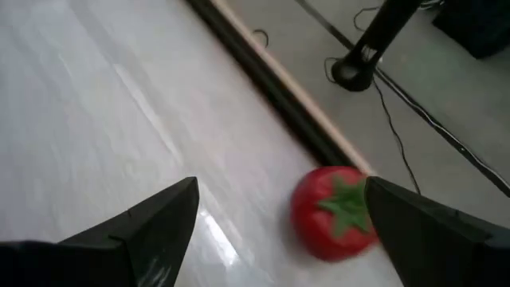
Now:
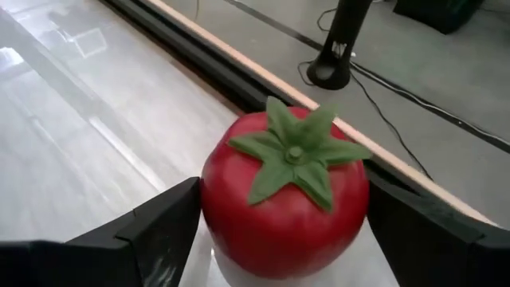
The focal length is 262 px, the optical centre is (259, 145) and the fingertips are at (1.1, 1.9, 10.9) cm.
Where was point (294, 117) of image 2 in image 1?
[348, 184]
